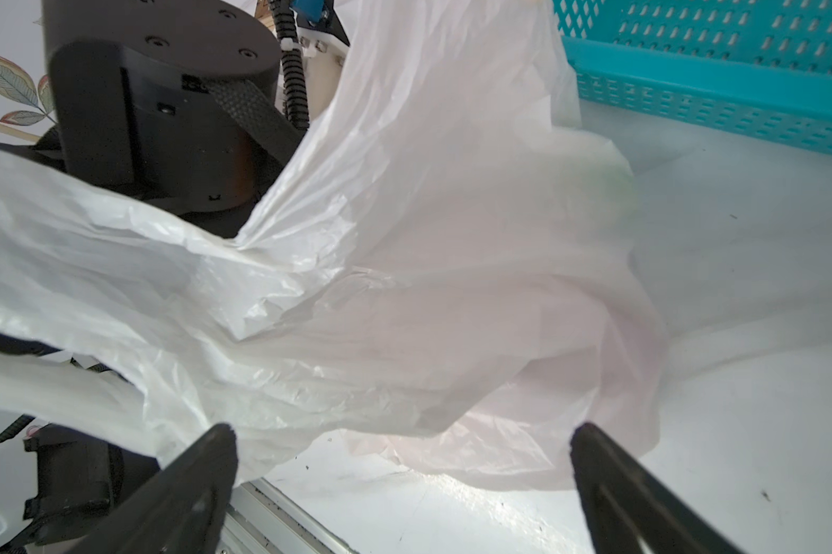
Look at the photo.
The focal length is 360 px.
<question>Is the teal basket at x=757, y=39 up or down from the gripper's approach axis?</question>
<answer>up</answer>
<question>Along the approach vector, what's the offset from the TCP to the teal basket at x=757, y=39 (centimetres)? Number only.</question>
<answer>21.1</answer>
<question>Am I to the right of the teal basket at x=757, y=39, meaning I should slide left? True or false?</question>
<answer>false</answer>
